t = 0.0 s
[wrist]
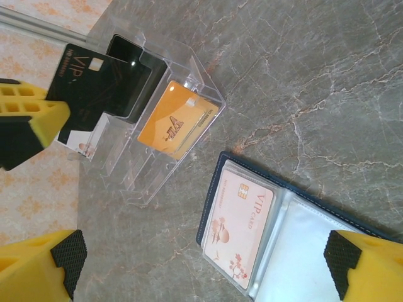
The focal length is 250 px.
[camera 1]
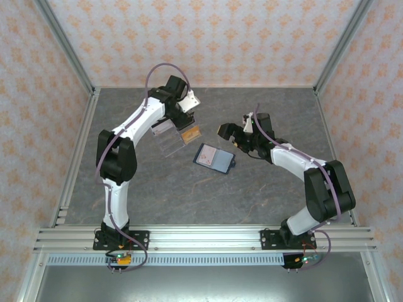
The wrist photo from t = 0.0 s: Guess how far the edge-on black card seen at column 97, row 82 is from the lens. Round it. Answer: 23 centimeters
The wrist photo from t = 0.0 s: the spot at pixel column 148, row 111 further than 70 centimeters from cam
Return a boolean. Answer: False
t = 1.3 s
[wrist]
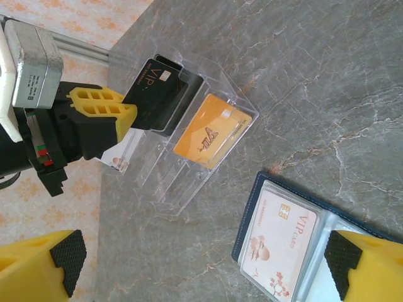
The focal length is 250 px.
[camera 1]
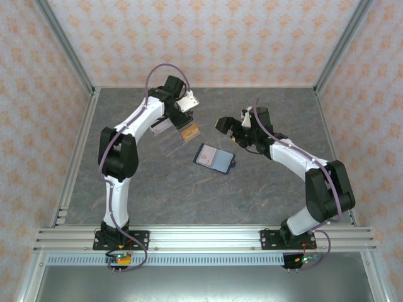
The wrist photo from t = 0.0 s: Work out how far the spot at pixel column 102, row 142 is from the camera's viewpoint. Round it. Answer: 33 centimeters
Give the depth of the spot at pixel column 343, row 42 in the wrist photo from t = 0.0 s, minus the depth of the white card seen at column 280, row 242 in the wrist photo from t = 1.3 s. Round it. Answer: -5 centimeters
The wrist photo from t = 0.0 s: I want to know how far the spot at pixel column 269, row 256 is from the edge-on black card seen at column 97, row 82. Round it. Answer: 21 centimeters
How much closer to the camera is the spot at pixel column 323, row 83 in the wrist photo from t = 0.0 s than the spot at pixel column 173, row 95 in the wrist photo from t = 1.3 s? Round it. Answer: 9 centimeters
